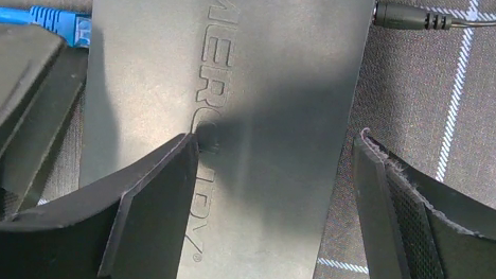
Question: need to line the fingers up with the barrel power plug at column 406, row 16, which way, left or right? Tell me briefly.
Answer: For the barrel power plug at column 406, row 16, it's right.

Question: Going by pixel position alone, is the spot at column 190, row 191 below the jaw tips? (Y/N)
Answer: Y.

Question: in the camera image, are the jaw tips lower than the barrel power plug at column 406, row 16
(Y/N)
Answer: Y.

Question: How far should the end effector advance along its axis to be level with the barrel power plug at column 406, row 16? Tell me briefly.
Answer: The barrel power plug at column 406, row 16: 0.03 m.

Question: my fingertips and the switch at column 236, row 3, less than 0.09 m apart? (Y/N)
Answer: Y

